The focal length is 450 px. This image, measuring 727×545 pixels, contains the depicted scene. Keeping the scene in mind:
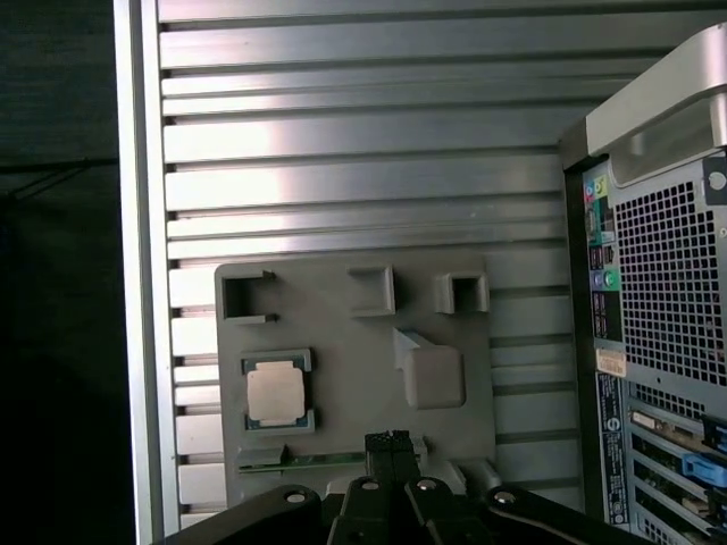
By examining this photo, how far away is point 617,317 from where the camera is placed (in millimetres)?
322

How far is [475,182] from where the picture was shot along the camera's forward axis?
14.77 inches

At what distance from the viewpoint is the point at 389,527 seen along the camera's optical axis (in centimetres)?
9.0

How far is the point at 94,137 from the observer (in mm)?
1218

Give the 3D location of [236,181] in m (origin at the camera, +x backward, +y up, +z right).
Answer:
(-0.372, 0.079, -0.103)

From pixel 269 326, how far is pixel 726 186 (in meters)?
0.303

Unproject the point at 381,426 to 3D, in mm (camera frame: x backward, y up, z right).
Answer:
(-361, -120, 16)

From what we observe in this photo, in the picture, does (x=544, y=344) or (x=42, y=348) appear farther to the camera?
(x=42, y=348)

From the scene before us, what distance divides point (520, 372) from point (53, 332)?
1.253 meters

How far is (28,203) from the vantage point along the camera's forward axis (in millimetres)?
1203

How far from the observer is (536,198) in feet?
1.235

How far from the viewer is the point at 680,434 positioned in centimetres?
28.2

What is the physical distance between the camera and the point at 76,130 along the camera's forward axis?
3.998 feet

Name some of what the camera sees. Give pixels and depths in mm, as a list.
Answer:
- cpu (278, 393): 346 mm
- grey fixture plate (353, 342): 363 mm
- ribbed metal worktop (342, 136): 375 mm
- memory stick (308, 460): 349 mm

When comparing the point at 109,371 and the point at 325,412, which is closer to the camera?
the point at 325,412

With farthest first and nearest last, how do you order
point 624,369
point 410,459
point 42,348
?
point 42,348, point 624,369, point 410,459

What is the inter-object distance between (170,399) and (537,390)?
0.301 meters

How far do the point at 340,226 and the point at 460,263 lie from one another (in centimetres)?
10.3
